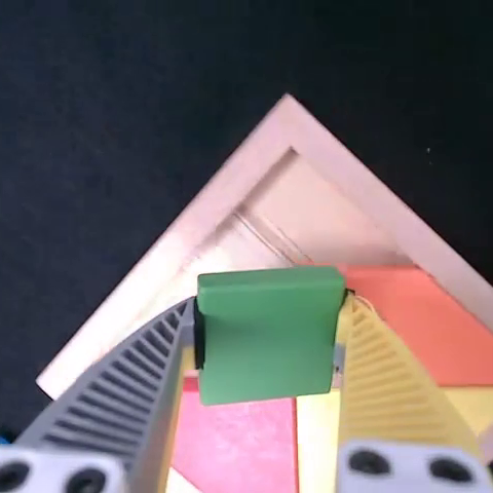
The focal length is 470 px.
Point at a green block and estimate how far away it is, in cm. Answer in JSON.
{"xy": [270, 318], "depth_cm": 12.1}
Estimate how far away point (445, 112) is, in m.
0.131
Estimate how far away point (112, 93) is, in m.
0.132
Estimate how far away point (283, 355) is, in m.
0.126
